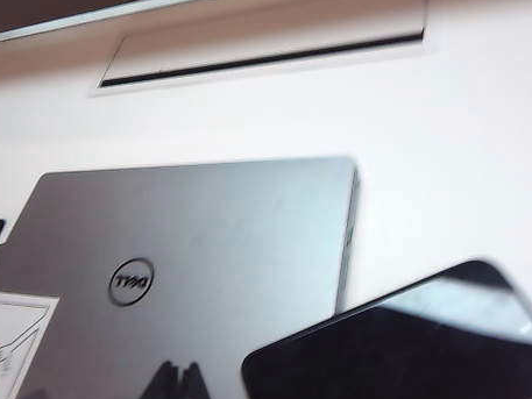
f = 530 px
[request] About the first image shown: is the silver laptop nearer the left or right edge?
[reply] left
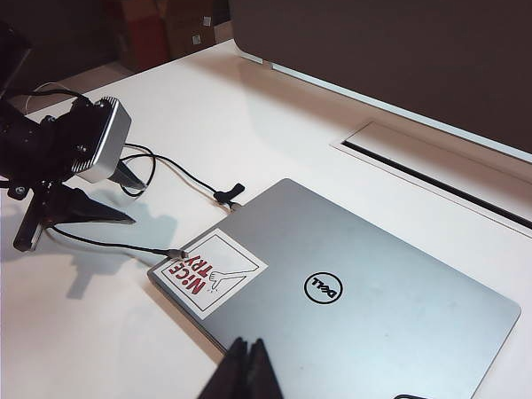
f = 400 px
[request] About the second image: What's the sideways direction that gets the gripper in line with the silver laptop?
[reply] right
